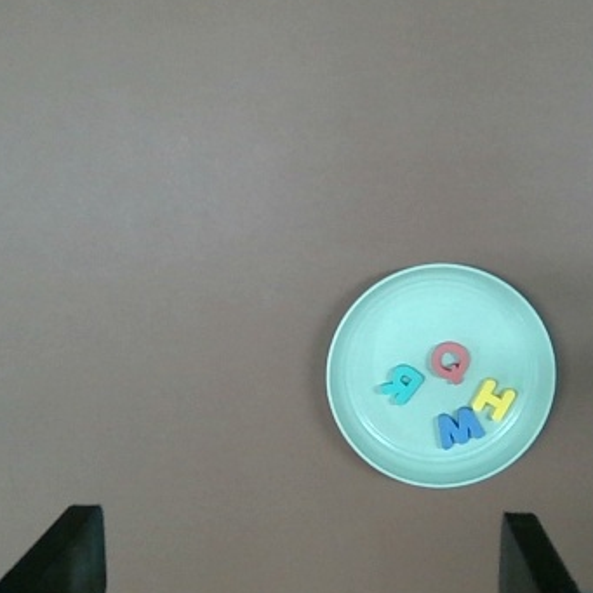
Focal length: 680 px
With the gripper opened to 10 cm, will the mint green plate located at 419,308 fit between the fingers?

no

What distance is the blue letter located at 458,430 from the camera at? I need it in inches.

23.8 in

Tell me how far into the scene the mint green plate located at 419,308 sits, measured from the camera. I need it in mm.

602 mm

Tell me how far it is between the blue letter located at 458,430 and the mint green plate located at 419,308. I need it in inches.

4.5 in

